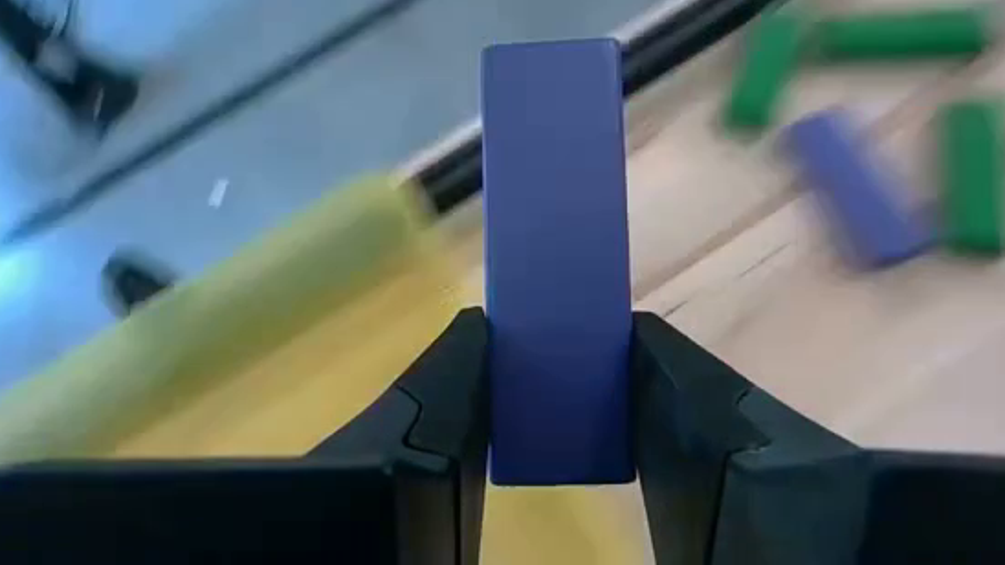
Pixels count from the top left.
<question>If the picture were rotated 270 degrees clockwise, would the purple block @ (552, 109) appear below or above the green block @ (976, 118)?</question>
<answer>Below</answer>
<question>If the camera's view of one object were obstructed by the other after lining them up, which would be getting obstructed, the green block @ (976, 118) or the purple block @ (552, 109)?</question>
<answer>The green block</answer>
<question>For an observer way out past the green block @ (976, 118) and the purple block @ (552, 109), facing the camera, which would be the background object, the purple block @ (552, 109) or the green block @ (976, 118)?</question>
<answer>The purple block</answer>
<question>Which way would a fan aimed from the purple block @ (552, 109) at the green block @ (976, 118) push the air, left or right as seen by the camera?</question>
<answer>Right</answer>
